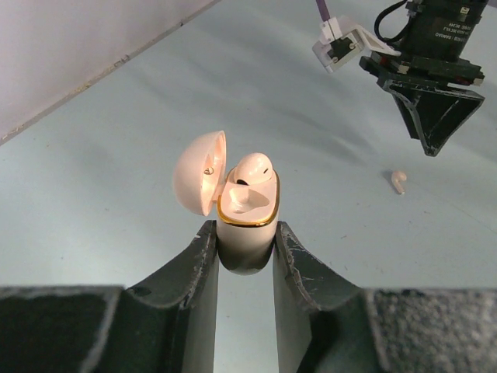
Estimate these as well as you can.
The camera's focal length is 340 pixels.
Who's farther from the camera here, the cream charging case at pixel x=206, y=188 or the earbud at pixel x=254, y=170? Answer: The earbud is further.
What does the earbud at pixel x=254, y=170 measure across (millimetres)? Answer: Close to 16 millimetres.
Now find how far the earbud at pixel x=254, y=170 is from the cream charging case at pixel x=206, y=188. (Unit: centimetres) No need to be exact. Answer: It's about 3 centimetres.
